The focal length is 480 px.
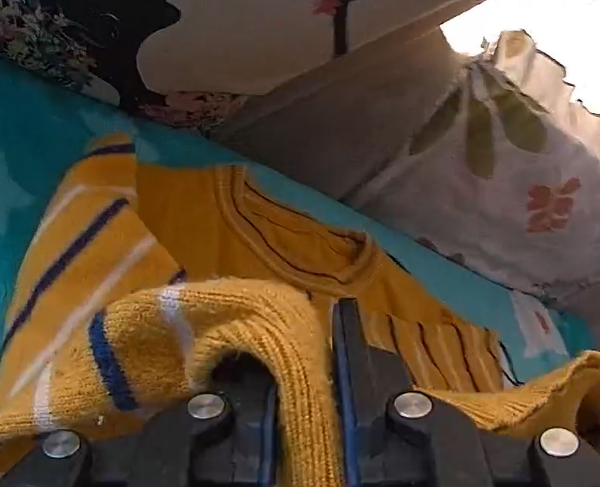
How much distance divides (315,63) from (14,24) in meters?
0.189

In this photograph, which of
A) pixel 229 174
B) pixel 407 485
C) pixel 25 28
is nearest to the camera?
pixel 407 485

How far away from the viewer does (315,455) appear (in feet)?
0.259

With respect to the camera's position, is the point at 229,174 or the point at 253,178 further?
the point at 253,178

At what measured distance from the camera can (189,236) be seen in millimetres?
284

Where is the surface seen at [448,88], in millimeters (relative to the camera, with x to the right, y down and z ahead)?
(121, -125, 356)

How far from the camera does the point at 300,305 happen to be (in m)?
0.103

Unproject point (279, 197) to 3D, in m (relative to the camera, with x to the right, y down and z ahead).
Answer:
(-0.016, -0.037, 0.381)

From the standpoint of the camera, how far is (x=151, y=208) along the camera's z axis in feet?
0.885

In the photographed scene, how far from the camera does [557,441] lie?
6.8 centimetres

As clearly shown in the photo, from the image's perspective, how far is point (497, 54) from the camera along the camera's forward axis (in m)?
0.314

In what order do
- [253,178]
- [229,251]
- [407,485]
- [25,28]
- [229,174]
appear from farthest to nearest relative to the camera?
[253,178]
[229,174]
[229,251]
[25,28]
[407,485]

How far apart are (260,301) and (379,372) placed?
0.095 ft

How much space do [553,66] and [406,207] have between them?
0.650 ft

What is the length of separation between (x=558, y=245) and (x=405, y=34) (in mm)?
310

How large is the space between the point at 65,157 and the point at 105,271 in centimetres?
12.2

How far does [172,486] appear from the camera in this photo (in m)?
0.062

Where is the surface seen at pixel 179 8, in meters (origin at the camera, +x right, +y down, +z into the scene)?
(-0.063, -0.119, 0.216)

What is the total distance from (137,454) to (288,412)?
29 millimetres

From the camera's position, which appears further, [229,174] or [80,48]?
[229,174]

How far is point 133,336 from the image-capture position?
10.4 cm

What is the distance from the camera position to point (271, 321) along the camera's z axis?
9.7 centimetres

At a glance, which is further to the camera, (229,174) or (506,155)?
(506,155)
